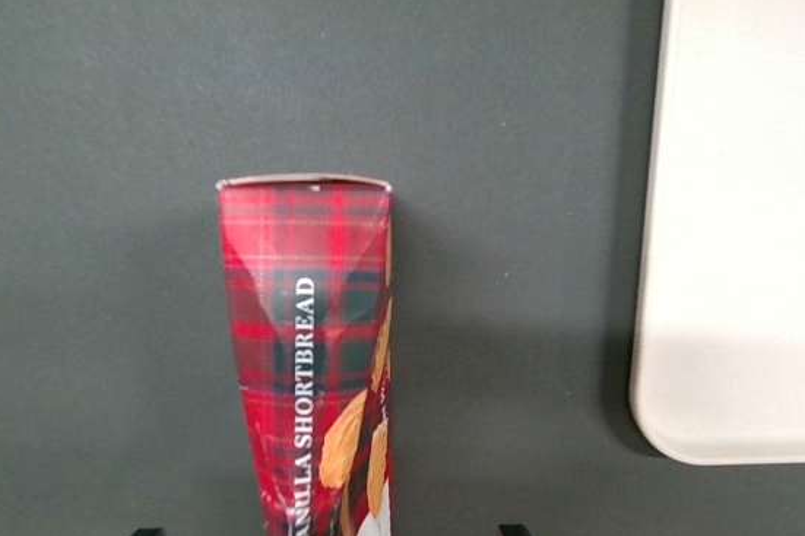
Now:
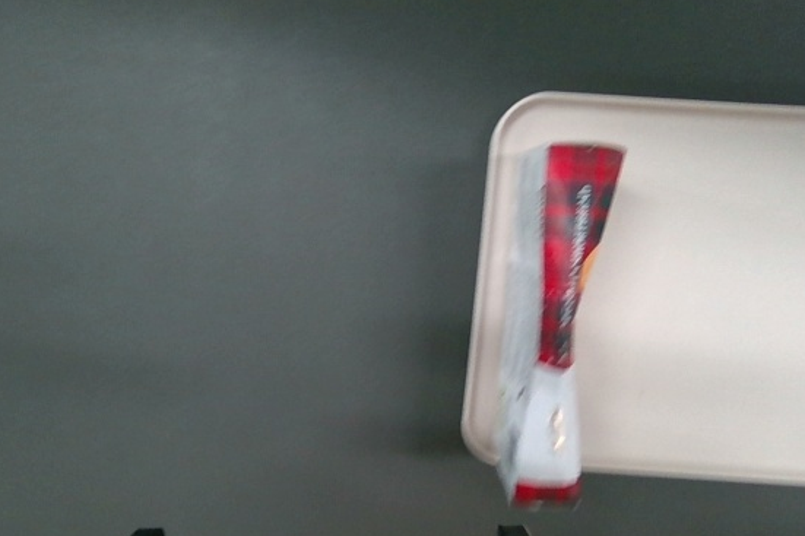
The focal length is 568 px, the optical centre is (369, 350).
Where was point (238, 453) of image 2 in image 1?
[233, 489]
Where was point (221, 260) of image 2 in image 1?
[172, 128]
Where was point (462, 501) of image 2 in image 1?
[628, 535]
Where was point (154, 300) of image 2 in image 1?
[50, 217]
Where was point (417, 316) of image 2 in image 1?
[543, 208]
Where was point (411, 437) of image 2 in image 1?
[539, 432]
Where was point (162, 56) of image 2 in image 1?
out of view
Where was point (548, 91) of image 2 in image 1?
out of view
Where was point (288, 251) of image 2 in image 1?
[299, 101]
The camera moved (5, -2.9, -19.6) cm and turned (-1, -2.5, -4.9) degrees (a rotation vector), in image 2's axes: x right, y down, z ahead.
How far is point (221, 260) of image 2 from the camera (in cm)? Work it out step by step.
In image 1: (172, 128)
Lens distortion: small
Corrected for the turn = (172, 128) rotated by (1, 2.5, 4.9) degrees = (218, 105)
Disparity in y = 105 - 260 = -155 px
Pixels from centre = 105 - 350 = -245 px
Depth = (focal length · move down - pixels from centre · move ahead) / disparity = (568 · (-2.9) - (-245) · (-19.6)) / (-155) = (-1647.2 - 4802) / (-155) = -6449.2 / (-155) = 41.6 cm
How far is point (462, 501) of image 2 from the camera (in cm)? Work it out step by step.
In image 1: (628, 535)
Lens distortion: small
Corrected for the turn = (628, 535) rotated by (1, 2.5, 4.9) degrees = (640, 551)
Disparity in x = 640 - 462 = 178 px
Pixels from centre = 640 - 369 = 271 px
Depth = (focal length · move right - pixels from centre · move ahead) / disparity = (568 · 5 - 271 · (-19.6)) / 178 = (2840 - (-5311.6)) / 178 = 8151.6 / 178 = 45.8 cm
